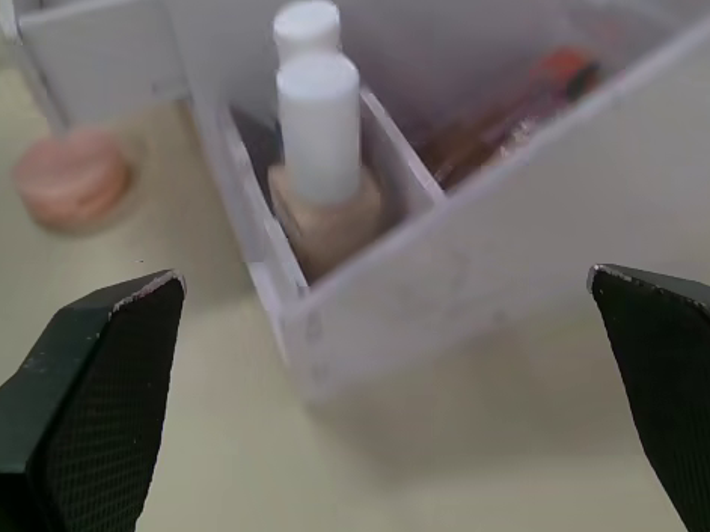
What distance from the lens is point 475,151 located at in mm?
267

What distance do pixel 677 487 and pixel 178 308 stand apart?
7.8cm

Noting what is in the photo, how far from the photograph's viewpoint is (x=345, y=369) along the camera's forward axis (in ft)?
0.713

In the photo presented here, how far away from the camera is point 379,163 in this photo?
22.1 cm

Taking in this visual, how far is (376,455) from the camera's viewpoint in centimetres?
21.7

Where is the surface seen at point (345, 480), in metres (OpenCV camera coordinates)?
(-0.003, 0.075, 0.212)

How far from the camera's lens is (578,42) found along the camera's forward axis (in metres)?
0.263

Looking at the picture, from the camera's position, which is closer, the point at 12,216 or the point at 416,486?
the point at 416,486

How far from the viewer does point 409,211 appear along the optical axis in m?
0.208

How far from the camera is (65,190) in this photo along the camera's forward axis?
0.278 m

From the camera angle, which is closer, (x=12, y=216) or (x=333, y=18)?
(x=333, y=18)

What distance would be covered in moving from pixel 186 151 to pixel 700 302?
0.918 feet

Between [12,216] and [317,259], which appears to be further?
[12,216]

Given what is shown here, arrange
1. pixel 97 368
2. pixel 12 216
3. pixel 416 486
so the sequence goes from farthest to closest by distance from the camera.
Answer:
pixel 12 216 → pixel 416 486 → pixel 97 368

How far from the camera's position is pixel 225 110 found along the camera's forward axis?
0.773 feet

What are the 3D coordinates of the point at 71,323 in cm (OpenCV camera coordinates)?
(-3.4, 0.7, 7.1)

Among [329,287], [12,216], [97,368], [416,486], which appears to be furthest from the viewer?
[12,216]

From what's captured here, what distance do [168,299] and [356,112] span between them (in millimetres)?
94

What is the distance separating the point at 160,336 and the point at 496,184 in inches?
4.26

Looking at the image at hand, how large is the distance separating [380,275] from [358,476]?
0.263 ft

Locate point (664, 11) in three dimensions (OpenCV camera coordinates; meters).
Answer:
(0.115, -0.095, 0.217)

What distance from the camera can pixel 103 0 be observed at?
19.7 cm
